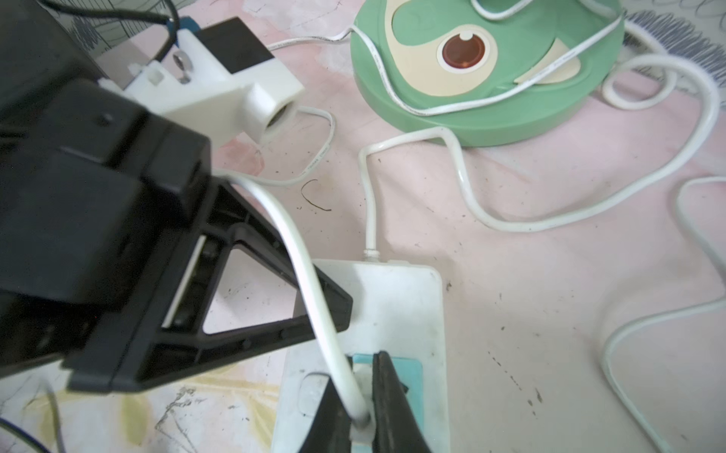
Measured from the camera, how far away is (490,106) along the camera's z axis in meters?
0.18

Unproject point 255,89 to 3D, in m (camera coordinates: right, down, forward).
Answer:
(-0.049, -0.059, 0.121)

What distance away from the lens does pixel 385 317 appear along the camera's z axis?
0.442 ft

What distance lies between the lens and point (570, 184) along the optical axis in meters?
0.18

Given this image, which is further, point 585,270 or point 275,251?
point 585,270

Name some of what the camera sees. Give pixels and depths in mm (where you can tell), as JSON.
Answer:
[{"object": "power strip", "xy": [396, 298], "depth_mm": 139}, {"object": "white plug", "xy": [362, 371]}]

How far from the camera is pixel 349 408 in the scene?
7.0 centimetres

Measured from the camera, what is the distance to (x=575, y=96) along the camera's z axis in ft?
0.58

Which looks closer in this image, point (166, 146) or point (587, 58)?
point (166, 146)

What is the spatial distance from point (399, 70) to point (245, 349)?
207 millimetres

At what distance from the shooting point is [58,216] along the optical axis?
57 mm

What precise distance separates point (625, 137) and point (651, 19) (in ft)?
0.35

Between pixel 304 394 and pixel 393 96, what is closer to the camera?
pixel 304 394

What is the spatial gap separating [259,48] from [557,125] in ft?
0.68

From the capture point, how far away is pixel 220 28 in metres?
0.12

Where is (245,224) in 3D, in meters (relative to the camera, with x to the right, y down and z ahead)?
(-0.045, 0.000, 0.101)

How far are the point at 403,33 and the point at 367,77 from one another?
0.05m

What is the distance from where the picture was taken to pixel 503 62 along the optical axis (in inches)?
7.40
